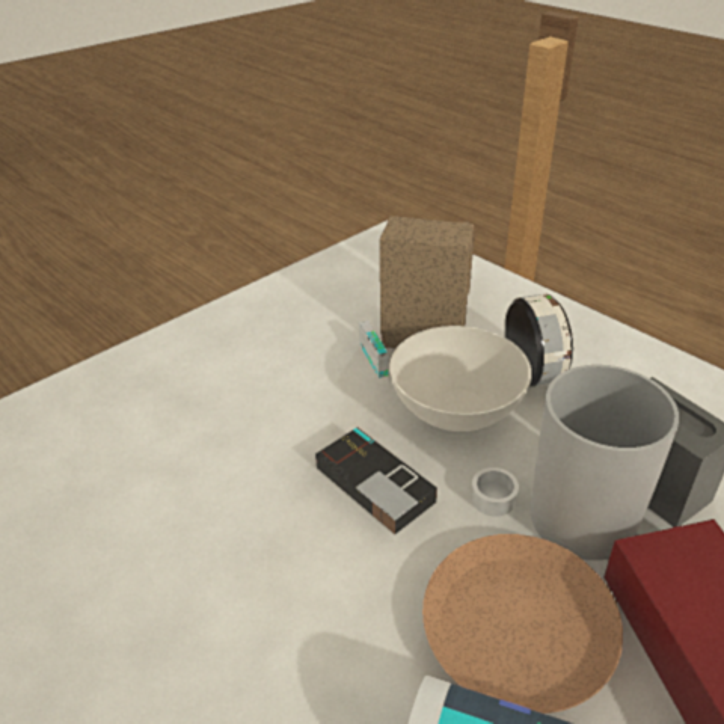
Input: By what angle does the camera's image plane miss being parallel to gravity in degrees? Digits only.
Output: 38
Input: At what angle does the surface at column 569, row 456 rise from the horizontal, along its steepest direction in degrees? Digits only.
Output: 89
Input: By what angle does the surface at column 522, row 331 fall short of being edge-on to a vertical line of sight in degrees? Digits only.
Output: 0
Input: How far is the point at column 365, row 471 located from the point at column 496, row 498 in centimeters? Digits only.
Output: 11
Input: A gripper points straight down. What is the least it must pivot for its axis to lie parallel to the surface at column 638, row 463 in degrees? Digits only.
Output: 1
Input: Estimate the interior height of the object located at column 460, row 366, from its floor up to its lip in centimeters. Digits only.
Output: 5
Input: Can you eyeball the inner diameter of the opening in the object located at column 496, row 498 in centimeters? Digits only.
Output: 3
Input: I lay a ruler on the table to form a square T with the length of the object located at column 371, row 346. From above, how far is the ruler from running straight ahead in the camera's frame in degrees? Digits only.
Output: 71
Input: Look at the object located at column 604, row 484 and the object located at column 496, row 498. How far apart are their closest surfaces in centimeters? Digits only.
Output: 1
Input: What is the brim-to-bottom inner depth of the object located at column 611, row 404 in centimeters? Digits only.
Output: 12
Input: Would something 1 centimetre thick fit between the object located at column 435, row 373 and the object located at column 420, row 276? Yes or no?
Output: yes
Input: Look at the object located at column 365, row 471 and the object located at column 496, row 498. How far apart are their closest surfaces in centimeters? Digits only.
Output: 3
